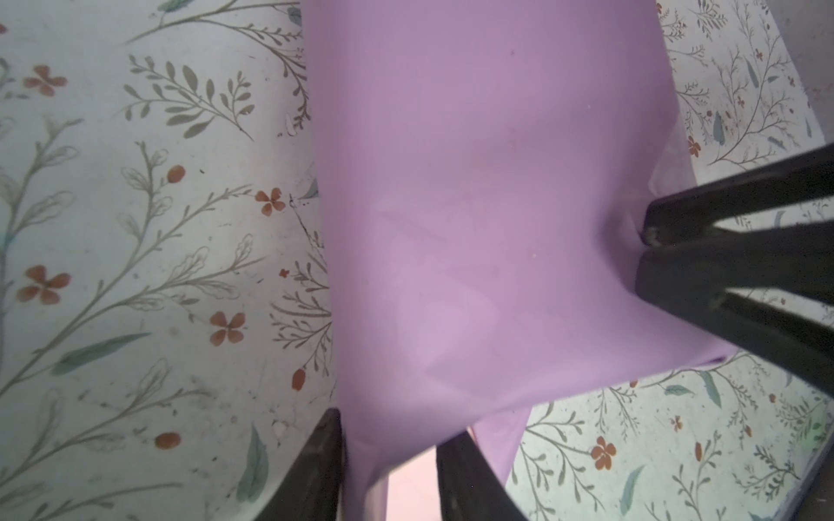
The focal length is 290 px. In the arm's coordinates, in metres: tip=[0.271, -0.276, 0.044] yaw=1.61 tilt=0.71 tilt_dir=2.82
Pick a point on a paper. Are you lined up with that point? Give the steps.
Paper: pixel (450, 202)
Going straight down, the gripper lands at: (362, 393)
Error right in the picture ≈ 0.004 m
Error up in the picture ≈ 0.059 m
Picture right, in the arm's axes = (cos(yaw), sin(yaw)) = (cos(1.61), sin(1.61)) = (-0.039, 0.999)
Picture up, in the arm's axes = (-sin(yaw), cos(yaw)) = (-0.999, -0.039)
Move = error right × picture right + error up × picture up = 0.004 × (-0.039, 0.999) + 0.059 × (-0.999, -0.039) = (-0.059, 0.002) m
Goal = tip + move = (0.271, -0.276) + (-0.059, 0.002) = (0.212, -0.274) m
Distance to move = √((-0.059)² + 0.002²) = 0.059 m
Lined up (within 0.02 m)? 0.059 ≥ 0.02, so no
